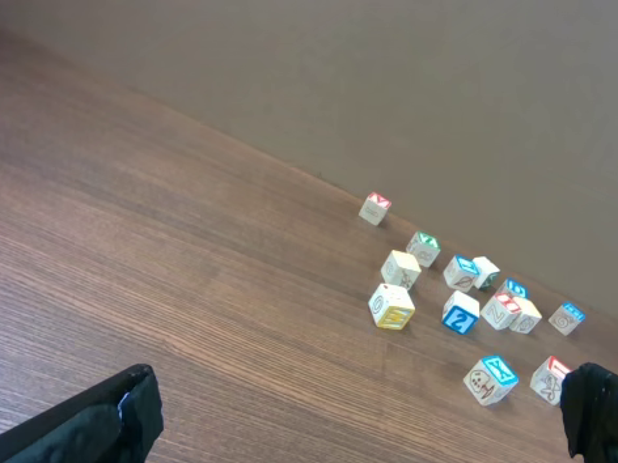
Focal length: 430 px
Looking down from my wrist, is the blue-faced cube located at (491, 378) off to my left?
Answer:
nope
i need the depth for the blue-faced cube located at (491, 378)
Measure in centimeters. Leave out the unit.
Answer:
37.3
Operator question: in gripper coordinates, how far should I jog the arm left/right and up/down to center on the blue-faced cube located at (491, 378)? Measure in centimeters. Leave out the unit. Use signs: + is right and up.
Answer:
10.9, -20.5
